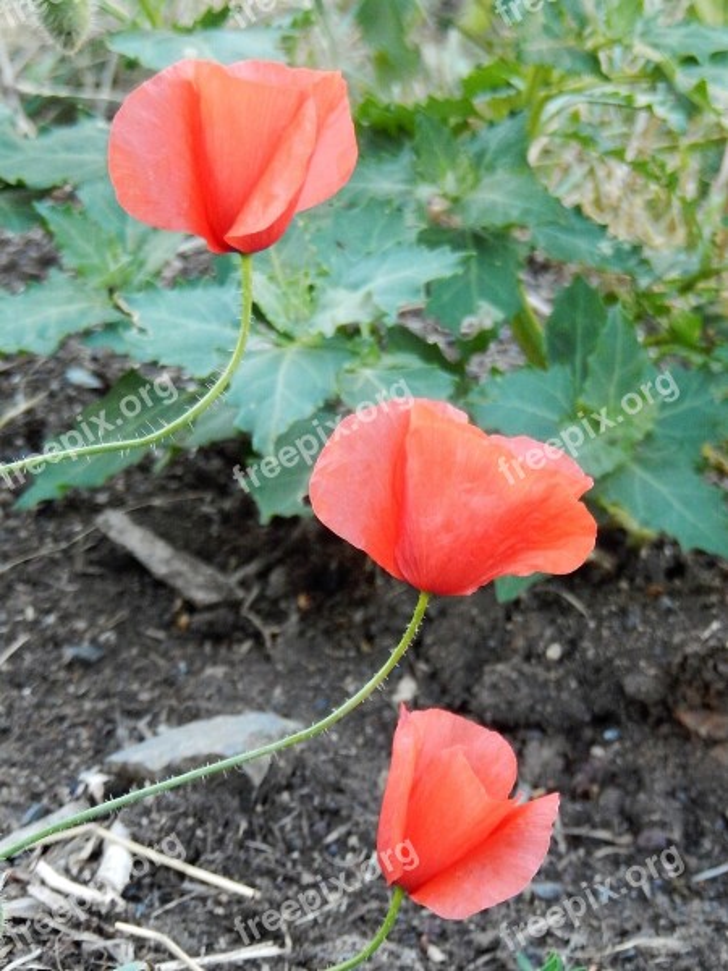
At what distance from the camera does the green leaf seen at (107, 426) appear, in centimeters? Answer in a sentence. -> The green leaf seen at (107, 426) has a depth from the camera of 65.3 centimeters.
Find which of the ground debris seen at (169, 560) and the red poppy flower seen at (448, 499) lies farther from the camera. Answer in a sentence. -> For the ground debris seen at (169, 560) versus the red poppy flower seen at (448, 499), the deeper object is the ground debris.
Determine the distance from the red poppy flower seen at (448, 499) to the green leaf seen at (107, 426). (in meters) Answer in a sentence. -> The distance separating the red poppy flower seen at (448, 499) and the green leaf seen at (107, 426) is roughly 0.271 meters.
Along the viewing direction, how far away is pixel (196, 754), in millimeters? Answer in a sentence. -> Pixel (196, 754) lies at roughly 580 millimeters from the camera.
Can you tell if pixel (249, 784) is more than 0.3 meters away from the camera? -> Yes.
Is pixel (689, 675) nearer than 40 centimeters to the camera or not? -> No.
